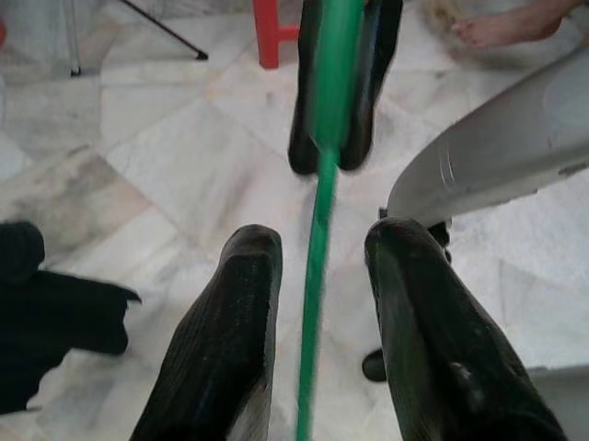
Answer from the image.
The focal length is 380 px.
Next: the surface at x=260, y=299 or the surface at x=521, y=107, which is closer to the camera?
surface at x=260, y=299
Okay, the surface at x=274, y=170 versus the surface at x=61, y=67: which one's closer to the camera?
surface at x=274, y=170
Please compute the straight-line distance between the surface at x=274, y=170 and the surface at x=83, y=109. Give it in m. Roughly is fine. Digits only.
0.62
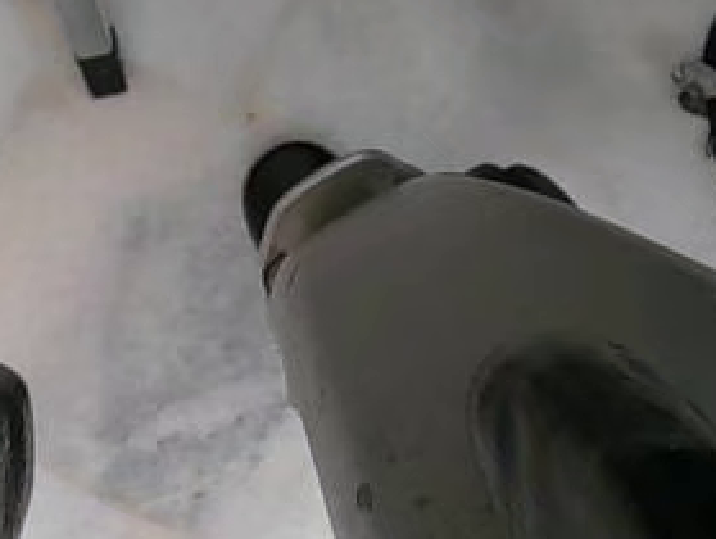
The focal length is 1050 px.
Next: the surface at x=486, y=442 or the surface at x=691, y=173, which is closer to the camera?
surface at x=486, y=442
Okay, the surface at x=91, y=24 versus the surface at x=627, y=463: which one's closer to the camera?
surface at x=627, y=463
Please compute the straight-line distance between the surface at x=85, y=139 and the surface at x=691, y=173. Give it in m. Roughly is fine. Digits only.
0.34
